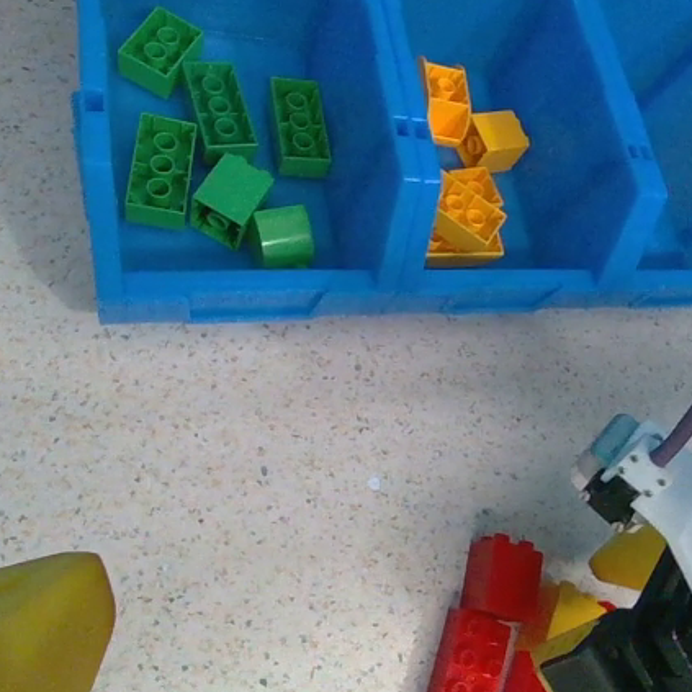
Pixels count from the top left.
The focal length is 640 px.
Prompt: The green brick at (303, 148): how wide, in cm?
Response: About 3.4 cm, judging by the image.

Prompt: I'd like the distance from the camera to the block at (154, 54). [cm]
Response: Depth: 39.7 cm.

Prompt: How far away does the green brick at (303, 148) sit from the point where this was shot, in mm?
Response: 414 mm or so.

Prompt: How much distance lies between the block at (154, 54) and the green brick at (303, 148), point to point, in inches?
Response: Approximately 4.2 in.

